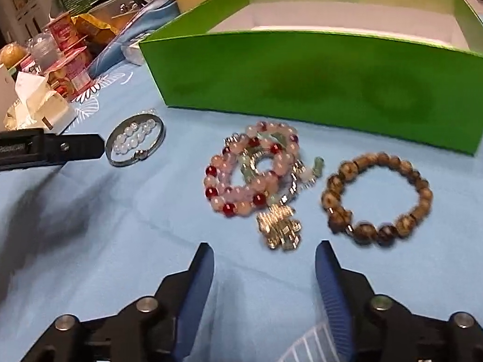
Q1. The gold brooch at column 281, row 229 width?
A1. 0.020 m.

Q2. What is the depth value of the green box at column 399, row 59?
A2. 0.141 m.

